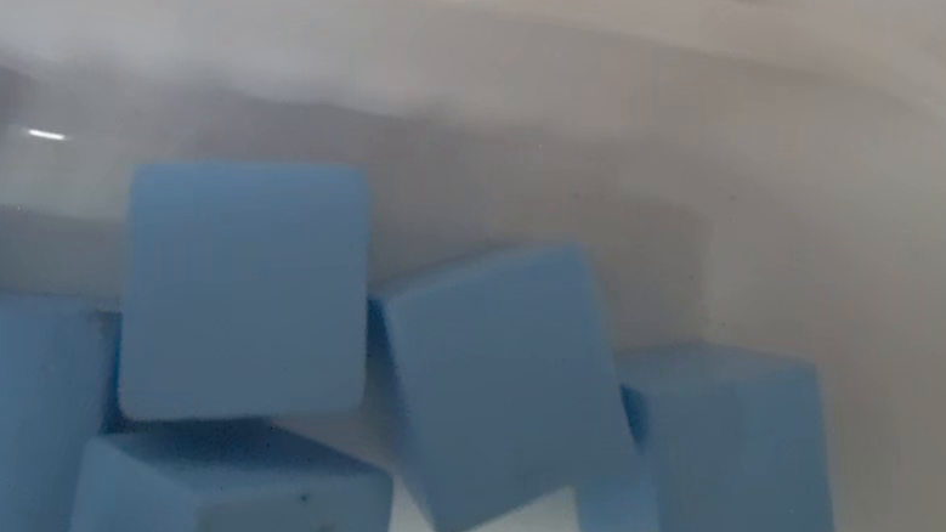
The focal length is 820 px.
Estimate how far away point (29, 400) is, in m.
0.108
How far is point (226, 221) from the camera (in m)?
0.104
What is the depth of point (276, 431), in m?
0.117
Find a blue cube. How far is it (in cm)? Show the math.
Pixel: (242, 339)
Opposite edges: (125, 290), (366, 297)
Size in pixels = sqrt((366 - 125)**2 + (297 - 290)**2) = 241 px
Real size ~ 3.0 cm
Distance from the camera = focal length * real size / size in pixels = 820 * 3.0 / 241 = 10.2 cm
